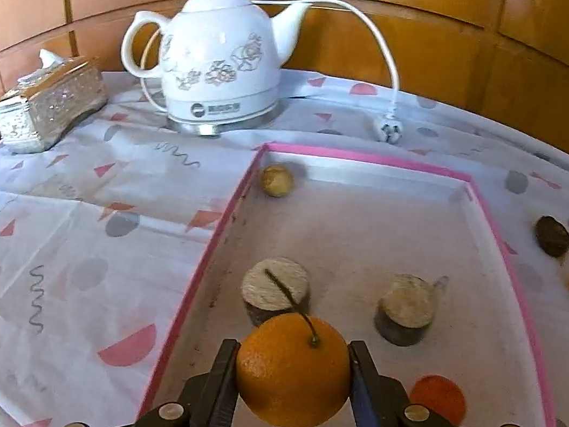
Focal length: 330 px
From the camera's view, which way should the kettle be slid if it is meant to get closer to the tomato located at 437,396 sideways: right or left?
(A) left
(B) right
B

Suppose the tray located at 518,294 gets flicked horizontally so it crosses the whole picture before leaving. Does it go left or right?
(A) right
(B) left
B

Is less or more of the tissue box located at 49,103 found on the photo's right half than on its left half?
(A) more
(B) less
B

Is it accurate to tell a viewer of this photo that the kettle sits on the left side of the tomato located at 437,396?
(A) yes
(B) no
A

